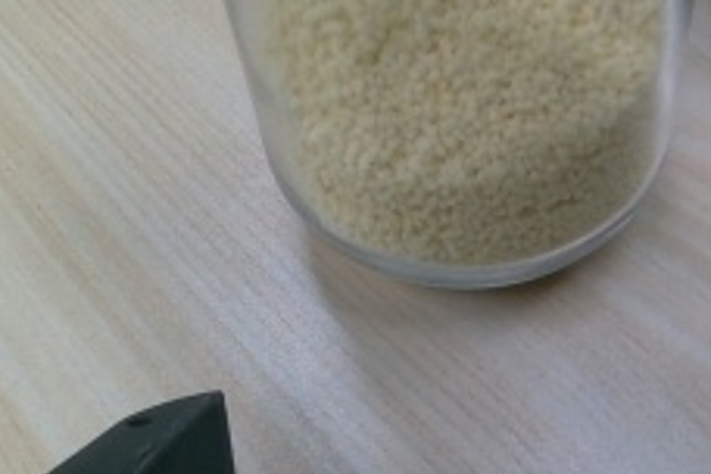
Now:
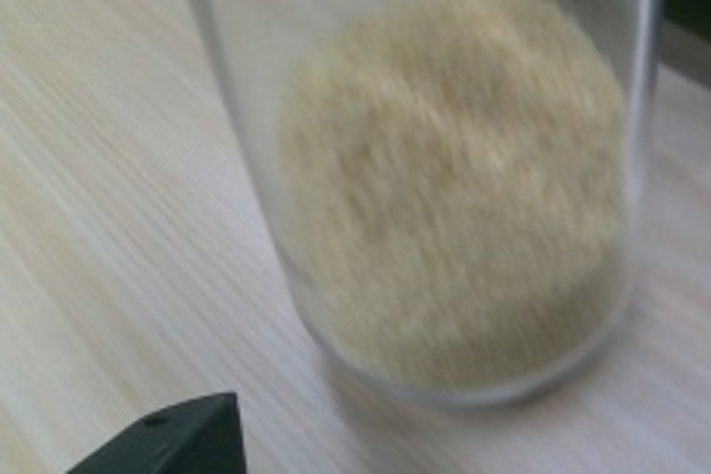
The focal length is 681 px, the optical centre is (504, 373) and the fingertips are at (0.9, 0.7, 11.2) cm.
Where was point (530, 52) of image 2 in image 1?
out of view
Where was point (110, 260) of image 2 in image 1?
[60, 131]
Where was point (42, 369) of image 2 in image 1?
out of view
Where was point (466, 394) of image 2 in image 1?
[467, 269]
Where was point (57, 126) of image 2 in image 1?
out of view
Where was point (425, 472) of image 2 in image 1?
[418, 366]
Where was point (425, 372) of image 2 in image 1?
[421, 230]
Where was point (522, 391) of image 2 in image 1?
[531, 276]
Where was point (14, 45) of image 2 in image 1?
out of view
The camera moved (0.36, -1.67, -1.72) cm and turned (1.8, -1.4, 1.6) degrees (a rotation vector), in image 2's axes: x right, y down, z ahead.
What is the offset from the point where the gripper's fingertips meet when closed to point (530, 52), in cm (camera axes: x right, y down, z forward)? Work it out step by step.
Match in image 1: out of view, so can't triangulate
Depth by eye ~ 10.6 cm
Right of the camera = (x - centre x) * depth / focal length = (530 - 504) * 10.6 / 681 = 0.4 cm
Down from the camera = (y - centre y) * depth / focal length = (52 - 373) * 10.6 / 681 = -5.0 cm
From the fingertips = (right, down, depth) - fingertips = (0.4, -5.0, 10.6) - (0.9, 0.7, 11.2) = (-0.5, -5.7, -0.6) cm
Is that point where the fingertips would close? no
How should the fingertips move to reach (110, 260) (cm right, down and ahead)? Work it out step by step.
Match in image 1: (60, 131)
Lens distortion: small
Corrected for the turn = (60, 131) rotated by (-1.8, 1.4, -1.6) degrees = (82, 170)
Parallax in y = 170 - 260 = -90 px
Pixels from centre = 170 - 373 = -203 px
Depth = (focal length * move down - pixels from centre * move ahead) / parallax = (681 * (-1.67) - (-203) * (-1.72)) / (-90) = (-1137.27 - 349.16) / (-90) = -1486.43 / (-90) = 16.5 cm
Right of the camera = (x - centre x) * depth / focal length = (110 - 504) * 16.5 / 681 = -9.5 cm
Down from the camera = (y - centre y) * depth / focal length = (260 - 373) * 16.5 / 681 = -2.7 cm
From the fingertips = (right, down, depth) - fingertips = (-9.5, -2.7, 16.5) - (0.9, 0.7, 11.2) = (-10.4, -3.4, 5.3) cm
Is that point where the fingertips would close? no
